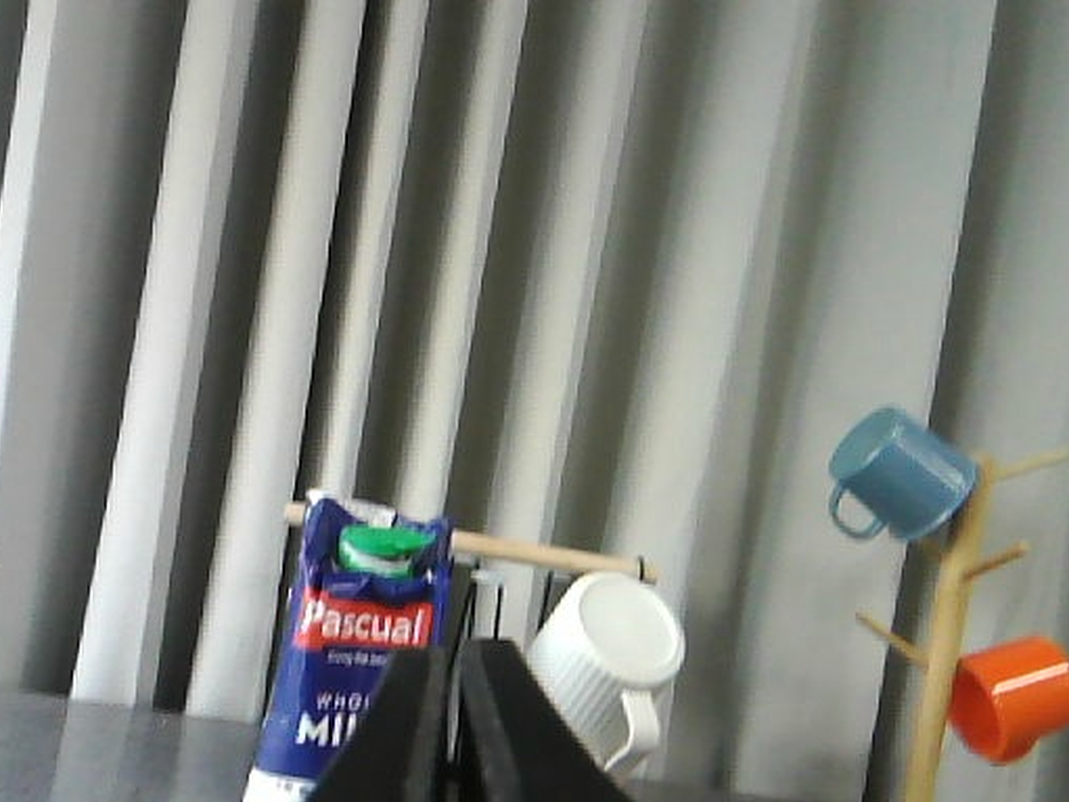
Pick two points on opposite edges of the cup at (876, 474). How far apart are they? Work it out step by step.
Real span ≈ 9.3 cm
Edge pixels: (837, 446), (945, 522)
Span in the image = √((945 − 837)² + (522 − 446)²) = 132 px
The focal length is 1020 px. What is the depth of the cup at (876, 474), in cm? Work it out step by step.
Distance = focal length × real span / span in the image = 1020 × 9.3 / 132 = 71.9 cm
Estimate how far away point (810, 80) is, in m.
0.845
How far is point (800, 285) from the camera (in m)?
0.853
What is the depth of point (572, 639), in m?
0.589
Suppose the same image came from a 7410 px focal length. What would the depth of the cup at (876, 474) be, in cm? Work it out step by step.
Distance = focal length × real span / span in the image = 7410 × 9.3 / 132 = 522.1 cm
